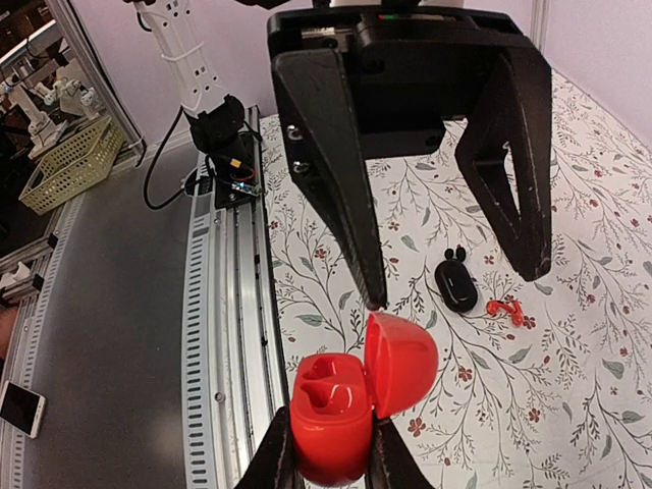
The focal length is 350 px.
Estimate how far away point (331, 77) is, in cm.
9.3
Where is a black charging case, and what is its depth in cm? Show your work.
Location: (456, 286)
Edges: (438, 286), (470, 276)
Size in the image = √((470 - 438)² + (286 - 276)²) = 34 px
Actual size ≈ 3.7 cm
Depth = focal length · actual size / size in the image = 350 · 3.7 / 34 = 38.1 cm
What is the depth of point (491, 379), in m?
0.310
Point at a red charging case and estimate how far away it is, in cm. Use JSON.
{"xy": [331, 413], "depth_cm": 7.6}
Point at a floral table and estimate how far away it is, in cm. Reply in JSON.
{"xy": [591, 438], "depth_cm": 24.1}
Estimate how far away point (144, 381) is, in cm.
38.4
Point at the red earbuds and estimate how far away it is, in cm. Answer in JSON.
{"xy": [506, 309], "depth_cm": 34.8}
